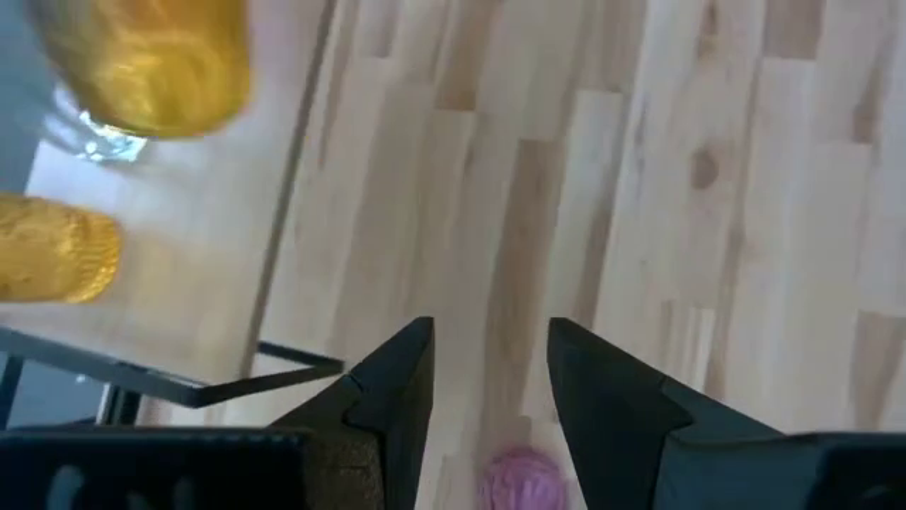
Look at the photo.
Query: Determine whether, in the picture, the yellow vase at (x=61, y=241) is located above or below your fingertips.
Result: The yellow vase at (x=61, y=241) appears above the fingertips in the picture.
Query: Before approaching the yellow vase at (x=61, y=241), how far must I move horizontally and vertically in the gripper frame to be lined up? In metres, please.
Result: The gripper should go 0.238 m to the left and 0.024 m down.
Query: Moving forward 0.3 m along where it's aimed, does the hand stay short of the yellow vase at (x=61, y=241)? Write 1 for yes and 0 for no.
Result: 0
